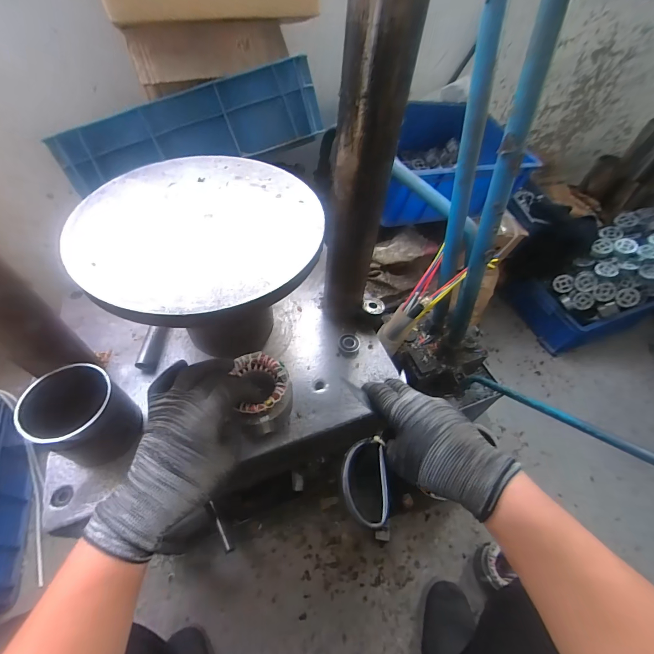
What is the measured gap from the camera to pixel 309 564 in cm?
68.0

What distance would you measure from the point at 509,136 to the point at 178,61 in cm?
49.3

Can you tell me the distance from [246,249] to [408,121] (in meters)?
0.77

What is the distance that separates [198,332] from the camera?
453mm

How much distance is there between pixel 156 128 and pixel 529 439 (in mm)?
1035

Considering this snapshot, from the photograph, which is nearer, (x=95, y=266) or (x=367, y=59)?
(x=367, y=59)

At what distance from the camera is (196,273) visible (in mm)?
307

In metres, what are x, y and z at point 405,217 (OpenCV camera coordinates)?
(0.175, -0.246, 0.739)

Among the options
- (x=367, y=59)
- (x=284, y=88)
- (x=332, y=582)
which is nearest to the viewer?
(x=367, y=59)

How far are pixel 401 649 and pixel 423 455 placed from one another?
56.4cm

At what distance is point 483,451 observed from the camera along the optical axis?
30.1cm

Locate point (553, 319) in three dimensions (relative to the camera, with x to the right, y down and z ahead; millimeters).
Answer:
(637, -21, 927)

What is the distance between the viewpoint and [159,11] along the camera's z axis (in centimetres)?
46.7

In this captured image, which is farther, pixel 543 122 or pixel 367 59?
pixel 543 122

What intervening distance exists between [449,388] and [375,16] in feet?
1.72

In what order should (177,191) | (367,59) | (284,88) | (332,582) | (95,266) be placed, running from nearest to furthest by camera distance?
(367,59) → (95,266) → (177,191) → (284,88) → (332,582)

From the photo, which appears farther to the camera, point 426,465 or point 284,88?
point 284,88

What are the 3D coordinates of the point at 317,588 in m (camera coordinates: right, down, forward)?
(-0.019, 0.523, 0.660)

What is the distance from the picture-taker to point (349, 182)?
1.147ft

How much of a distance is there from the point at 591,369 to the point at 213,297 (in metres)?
1.08

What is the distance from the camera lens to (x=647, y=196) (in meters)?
1.01

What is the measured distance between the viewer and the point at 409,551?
704 mm

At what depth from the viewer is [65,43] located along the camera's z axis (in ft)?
1.95
